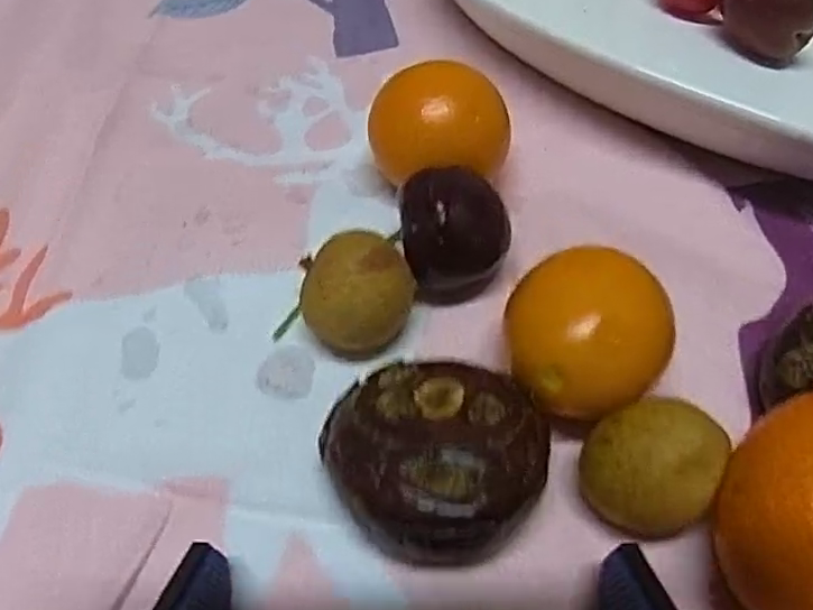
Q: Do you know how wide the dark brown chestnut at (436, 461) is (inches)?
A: 1.5
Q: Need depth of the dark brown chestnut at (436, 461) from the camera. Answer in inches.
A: 4.5
